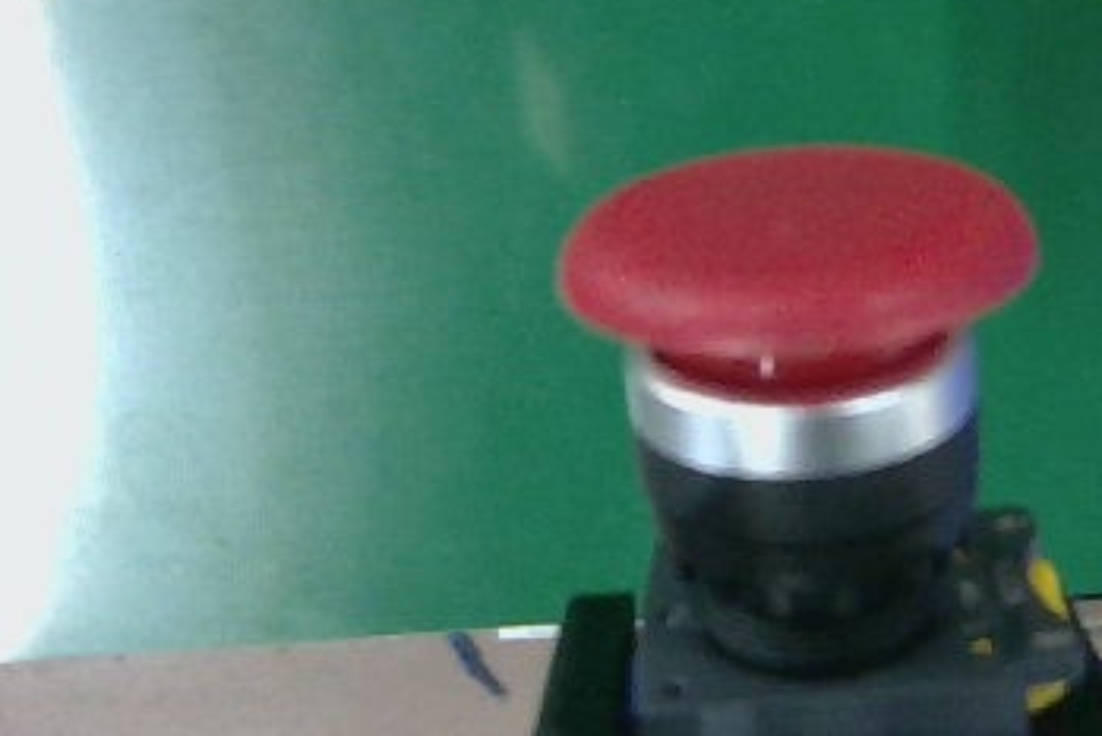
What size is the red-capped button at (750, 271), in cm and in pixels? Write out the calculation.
Real size ≈ 4.9 cm
Edge pixels: (560, 289), (1038, 246)
Size in the image = sqrt((1038 - 560)^2 + (289 - 246)^2) = 480 px
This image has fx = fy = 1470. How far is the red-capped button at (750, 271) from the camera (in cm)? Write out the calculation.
Depth = focal length * real size / size in the image = 1470 * 4.9 / 480 = 15.0 cm
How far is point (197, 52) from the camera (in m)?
0.24
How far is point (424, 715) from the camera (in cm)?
35.5
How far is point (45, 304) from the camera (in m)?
0.25
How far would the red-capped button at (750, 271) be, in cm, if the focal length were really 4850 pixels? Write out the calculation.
Depth = focal length * real size / size in the image = 4850 * 4.9 / 480 = 49.5 cm
